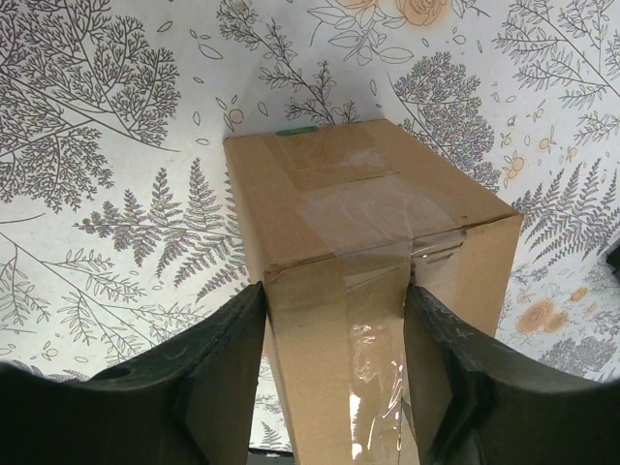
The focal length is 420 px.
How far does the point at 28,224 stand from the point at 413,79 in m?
0.21

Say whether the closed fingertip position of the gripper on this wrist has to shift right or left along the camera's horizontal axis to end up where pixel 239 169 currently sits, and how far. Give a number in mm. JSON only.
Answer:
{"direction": "left", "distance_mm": 41}

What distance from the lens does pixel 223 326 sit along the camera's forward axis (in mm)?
101

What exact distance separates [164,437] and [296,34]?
19.3cm

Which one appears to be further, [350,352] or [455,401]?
[350,352]

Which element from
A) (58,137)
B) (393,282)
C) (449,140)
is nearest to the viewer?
(393,282)

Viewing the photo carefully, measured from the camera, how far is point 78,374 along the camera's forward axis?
27.3cm

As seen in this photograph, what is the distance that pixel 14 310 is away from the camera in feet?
0.78

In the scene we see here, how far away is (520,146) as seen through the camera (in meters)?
0.28

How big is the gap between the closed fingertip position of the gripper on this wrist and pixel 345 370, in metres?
0.03

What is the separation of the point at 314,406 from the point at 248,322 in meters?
0.08

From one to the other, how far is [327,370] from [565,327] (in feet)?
1.32

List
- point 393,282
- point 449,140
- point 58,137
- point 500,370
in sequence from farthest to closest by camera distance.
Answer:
point 449,140 → point 58,137 → point 393,282 → point 500,370

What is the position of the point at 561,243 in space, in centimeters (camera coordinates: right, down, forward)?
(22.8, 1.0, 35.7)

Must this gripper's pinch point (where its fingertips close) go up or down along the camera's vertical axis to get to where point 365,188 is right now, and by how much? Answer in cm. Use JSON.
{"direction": "up", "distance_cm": 3.8}

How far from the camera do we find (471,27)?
8.98 inches

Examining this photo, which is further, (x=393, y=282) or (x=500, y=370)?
(x=393, y=282)

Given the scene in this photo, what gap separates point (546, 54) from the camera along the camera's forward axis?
0.25 m

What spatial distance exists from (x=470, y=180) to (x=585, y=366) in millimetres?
495

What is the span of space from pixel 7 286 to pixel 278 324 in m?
0.17

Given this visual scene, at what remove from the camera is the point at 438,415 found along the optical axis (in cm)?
8.4

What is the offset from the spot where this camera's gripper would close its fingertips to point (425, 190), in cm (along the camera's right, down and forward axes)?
(3.6, -3.7, 1.4)

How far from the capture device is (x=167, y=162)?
0.721 ft

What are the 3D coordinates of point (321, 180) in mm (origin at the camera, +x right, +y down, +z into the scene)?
(5, -21, 173)

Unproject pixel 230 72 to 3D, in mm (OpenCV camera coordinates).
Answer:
(-38, -77, 205)

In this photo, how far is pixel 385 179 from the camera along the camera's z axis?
0.17 metres

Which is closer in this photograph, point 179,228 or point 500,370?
point 500,370
